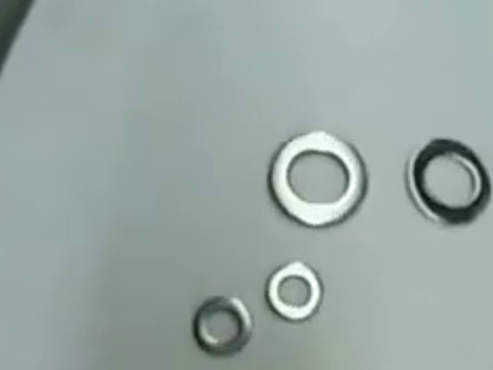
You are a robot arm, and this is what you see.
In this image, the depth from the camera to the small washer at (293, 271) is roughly 15.2 centimetres.
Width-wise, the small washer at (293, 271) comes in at 1.9 centimetres.
